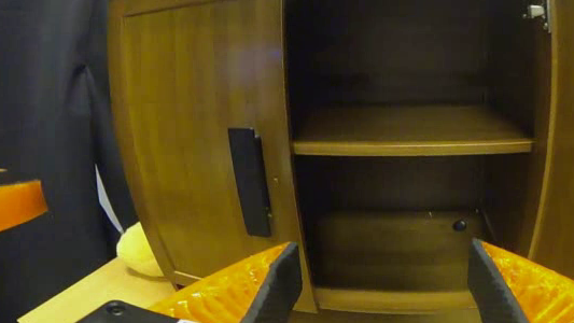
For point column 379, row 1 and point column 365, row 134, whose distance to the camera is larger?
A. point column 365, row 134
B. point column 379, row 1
B
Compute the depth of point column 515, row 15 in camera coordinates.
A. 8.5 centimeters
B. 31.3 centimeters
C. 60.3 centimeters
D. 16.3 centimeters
B
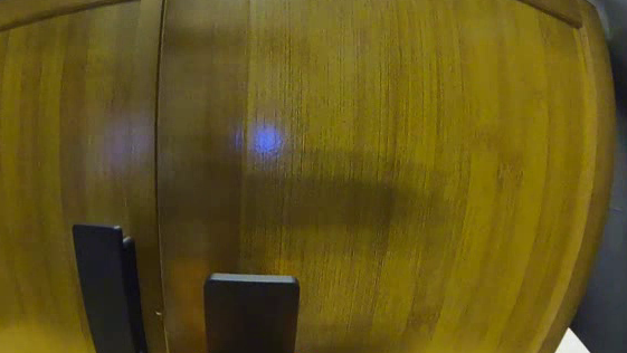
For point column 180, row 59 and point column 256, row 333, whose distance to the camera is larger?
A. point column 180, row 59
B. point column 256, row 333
A
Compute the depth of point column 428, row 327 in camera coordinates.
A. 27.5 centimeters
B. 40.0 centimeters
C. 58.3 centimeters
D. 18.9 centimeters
D
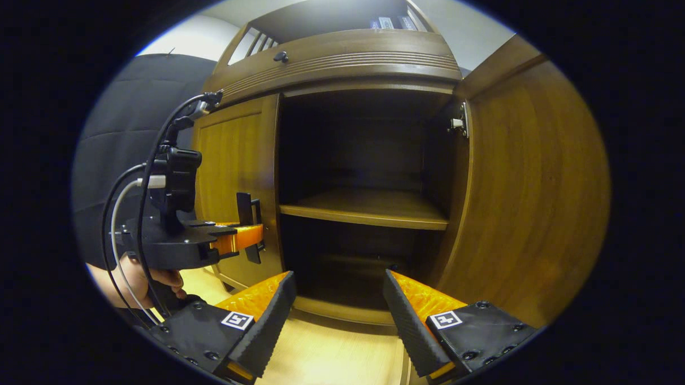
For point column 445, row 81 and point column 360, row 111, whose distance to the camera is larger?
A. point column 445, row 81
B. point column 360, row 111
B
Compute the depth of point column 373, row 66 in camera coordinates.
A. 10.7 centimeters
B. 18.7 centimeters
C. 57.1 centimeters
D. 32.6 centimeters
B
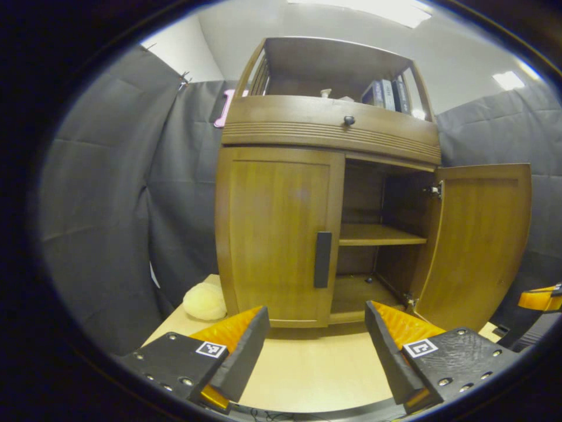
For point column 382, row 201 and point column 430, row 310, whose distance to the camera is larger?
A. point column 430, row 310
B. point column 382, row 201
B
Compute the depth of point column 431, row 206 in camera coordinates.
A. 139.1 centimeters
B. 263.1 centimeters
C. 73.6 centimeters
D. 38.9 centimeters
D
